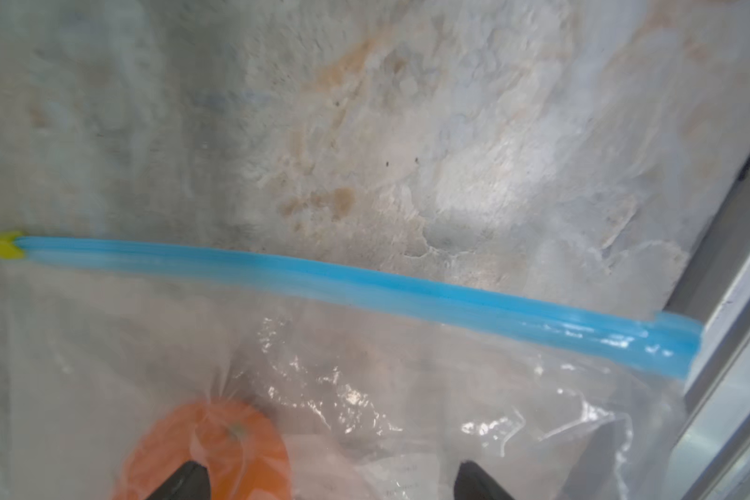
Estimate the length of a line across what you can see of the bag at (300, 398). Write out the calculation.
Physical size ≈ 35.3 cm
Edge pixels: (11, 398), (681, 398)
Size in the image = 681 - 11 = 670 px
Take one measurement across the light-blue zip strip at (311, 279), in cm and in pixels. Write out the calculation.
Physical size ≈ 26.9 cm
Edge pixels: (86, 238), (697, 350)
Size in the image = √((697 - 86)² + (350 - 238)²) = 621 px
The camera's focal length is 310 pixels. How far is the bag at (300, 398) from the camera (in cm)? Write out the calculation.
Depth = focal length × physical size / size in the image = 310 × 35.3 / 670 = 16.3 cm
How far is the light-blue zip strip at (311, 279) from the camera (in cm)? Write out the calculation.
Depth = focal length × physical size / size in the image = 310 × 26.9 / 621 = 13.4 cm
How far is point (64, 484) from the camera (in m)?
0.216
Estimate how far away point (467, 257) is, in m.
0.129
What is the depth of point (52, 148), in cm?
12.6
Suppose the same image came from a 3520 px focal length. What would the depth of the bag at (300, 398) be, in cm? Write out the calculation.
Depth = focal length × physical size / size in the image = 3520 × 35.3 / 670 = 185.5 cm
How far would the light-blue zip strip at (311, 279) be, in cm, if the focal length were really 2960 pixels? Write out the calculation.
Depth = focal length × physical size / size in the image = 2960 × 26.9 / 621 = 128.2 cm
